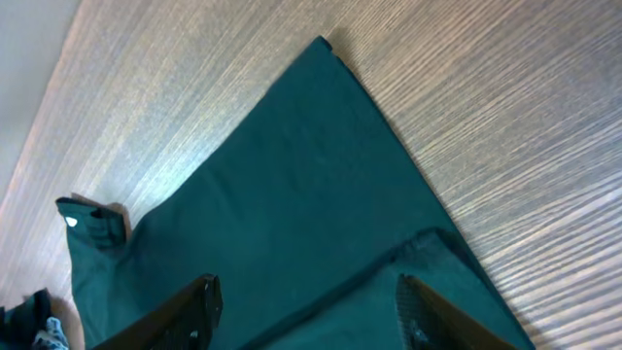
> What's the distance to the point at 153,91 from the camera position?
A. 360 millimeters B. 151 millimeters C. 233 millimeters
A. 360 millimeters
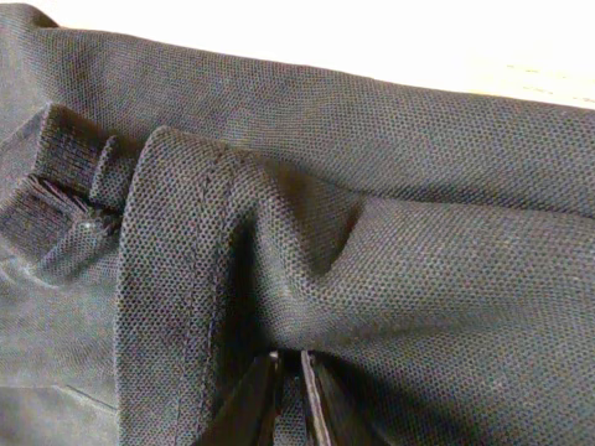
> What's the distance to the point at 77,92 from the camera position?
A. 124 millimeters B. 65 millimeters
A. 124 millimeters
